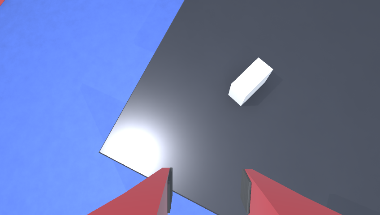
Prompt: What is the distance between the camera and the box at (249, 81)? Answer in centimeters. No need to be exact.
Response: It's about 34 centimeters away.

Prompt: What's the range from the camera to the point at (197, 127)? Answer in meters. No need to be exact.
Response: About 0.38 meters.

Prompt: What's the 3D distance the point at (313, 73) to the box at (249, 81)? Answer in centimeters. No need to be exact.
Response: It's about 14 centimeters.

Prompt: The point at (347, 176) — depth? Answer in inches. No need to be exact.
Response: 14 inches or so.

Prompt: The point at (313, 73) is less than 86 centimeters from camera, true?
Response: Yes

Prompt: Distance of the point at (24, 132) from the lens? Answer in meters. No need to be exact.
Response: The depth is 1.30 meters.

